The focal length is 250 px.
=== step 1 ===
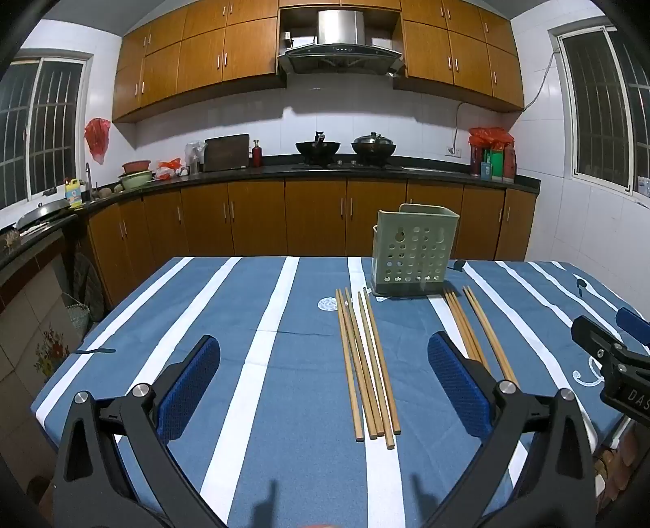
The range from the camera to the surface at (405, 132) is 183.1 centimeters.
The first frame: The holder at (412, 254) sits 38.7 centimeters from the camera.
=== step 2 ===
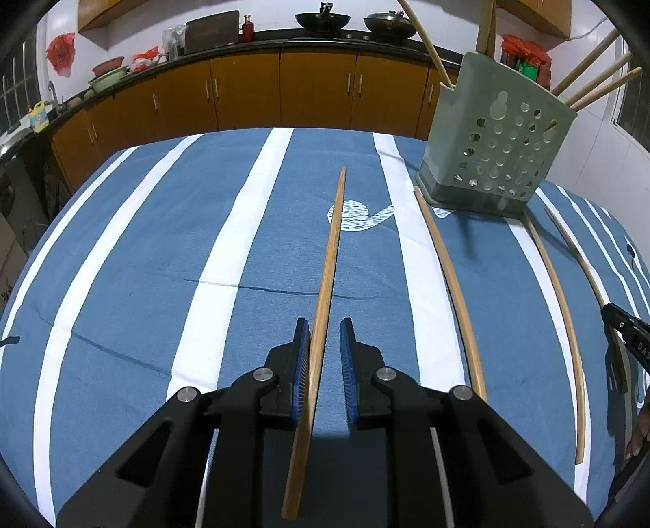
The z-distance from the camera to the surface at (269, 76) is 100.4 centimeters.
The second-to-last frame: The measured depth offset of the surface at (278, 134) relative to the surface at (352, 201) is 34.4 centimeters.
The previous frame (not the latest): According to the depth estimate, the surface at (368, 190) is 149.6 centimeters from the camera.
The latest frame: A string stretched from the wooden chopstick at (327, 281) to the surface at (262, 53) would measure 133.7 centimeters.
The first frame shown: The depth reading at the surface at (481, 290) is 42.2 centimeters.
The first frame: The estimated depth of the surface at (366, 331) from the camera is 32.6 centimeters.
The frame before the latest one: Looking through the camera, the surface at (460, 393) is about 7.6 centimeters away.
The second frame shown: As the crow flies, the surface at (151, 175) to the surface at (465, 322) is 33.4 centimeters.
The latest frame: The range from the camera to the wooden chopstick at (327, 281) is 15.1 centimeters.
